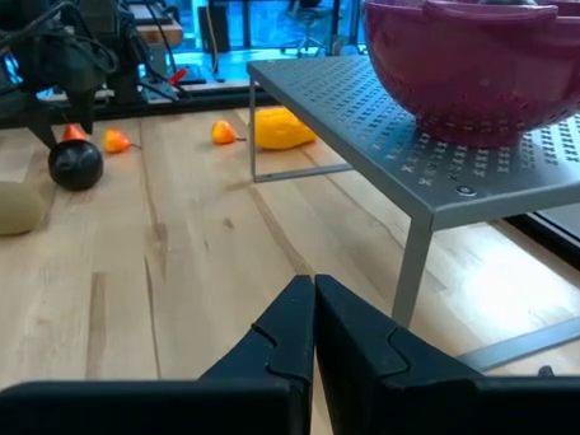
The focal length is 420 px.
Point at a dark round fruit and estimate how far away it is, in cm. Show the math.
Position in the image: (75, 158)
Edges: (76, 140), (76, 190)
Size in the image = 190 - 140 = 50 px
True size ≈ 5.6 cm
Distance from the camera = focal length * true size / size in the image = 420 * 5.6 / 50 = 47.0 cm
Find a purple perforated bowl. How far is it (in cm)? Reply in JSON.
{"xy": [494, 69], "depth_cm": 18.2}
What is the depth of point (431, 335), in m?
0.297
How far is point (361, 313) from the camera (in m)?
0.081
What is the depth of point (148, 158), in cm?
54.9
